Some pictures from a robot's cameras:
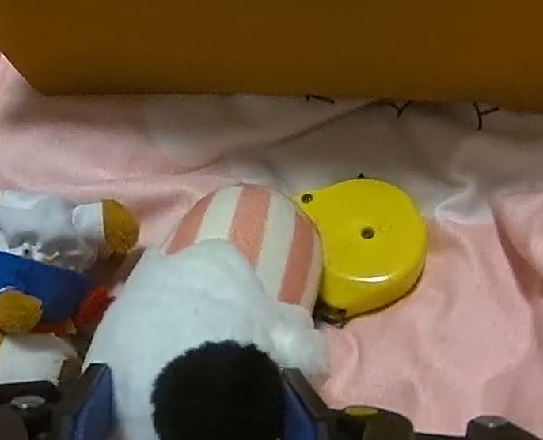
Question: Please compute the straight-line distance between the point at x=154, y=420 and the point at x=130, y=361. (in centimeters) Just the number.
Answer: 1.6

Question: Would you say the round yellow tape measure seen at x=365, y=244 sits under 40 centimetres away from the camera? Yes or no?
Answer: yes

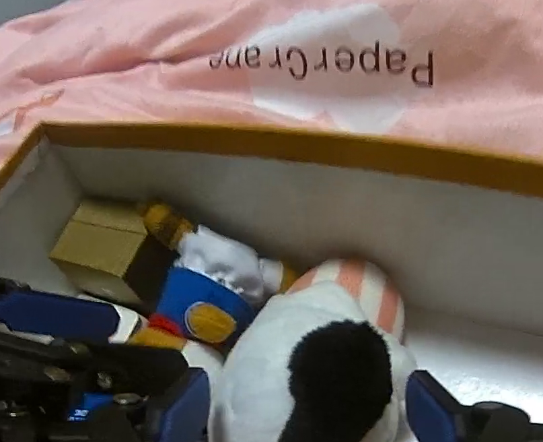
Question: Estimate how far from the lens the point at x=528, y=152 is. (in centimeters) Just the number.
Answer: 25.0

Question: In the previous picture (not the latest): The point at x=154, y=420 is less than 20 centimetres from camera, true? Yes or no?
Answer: yes

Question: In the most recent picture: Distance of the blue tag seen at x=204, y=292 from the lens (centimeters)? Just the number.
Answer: 21.3

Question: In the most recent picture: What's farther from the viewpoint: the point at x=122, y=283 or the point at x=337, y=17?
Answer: point at x=337, y=17

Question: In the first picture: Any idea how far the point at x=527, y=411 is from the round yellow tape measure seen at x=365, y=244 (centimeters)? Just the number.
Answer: 8.9

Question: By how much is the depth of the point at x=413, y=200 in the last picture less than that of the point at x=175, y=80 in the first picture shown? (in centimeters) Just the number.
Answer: 9.6

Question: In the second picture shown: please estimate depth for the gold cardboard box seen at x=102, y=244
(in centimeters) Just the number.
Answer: 25.1

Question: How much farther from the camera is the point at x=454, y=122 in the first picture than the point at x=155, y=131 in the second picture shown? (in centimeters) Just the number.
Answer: 4.4

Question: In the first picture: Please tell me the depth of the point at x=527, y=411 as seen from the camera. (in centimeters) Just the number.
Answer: 16.9

